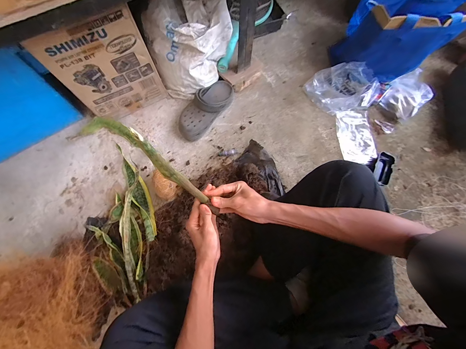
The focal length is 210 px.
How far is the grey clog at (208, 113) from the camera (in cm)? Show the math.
Edges: (227, 82), (180, 134)
Actual size ≈ 23.0 cm
Apparent size = √((227 − 180)² + (134 − 82)²) = 70 px
Depth = focal length × actual size / apparent size = 210 × 23.0 / 70 = 69.0 cm
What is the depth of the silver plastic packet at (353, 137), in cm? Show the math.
Edges: (348, 110), (362, 164)
Actual size ≈ 18.6 cm
Apparent size = √((362 − 348)² + (164 − 110)²) = 56 px
Depth = focal length × actual size / apparent size = 210 × 18.6 / 56 = 69.8 cm
